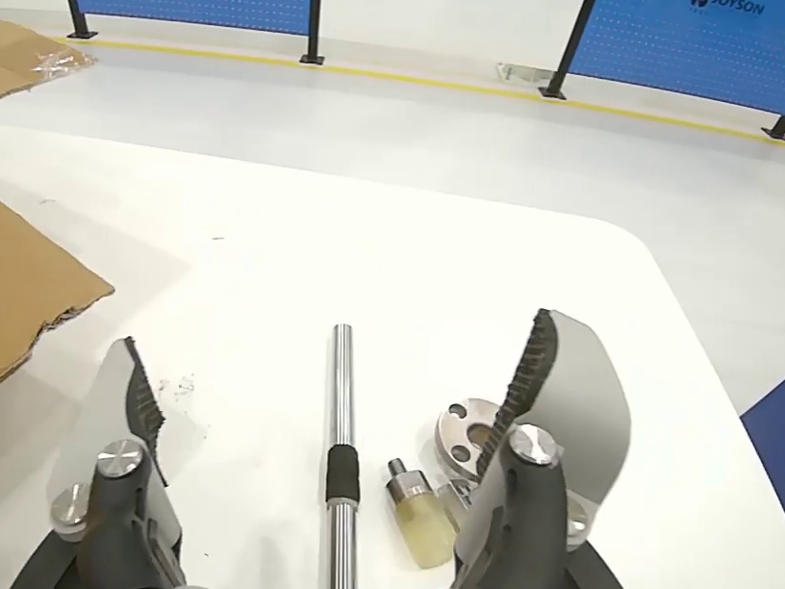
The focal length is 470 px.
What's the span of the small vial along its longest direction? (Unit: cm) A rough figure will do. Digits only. 6
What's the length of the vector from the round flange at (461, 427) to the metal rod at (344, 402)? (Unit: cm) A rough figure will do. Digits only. 8
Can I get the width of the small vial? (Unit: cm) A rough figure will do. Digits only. 3
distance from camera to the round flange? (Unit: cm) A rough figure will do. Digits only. 28
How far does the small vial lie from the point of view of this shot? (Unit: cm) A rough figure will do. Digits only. 25
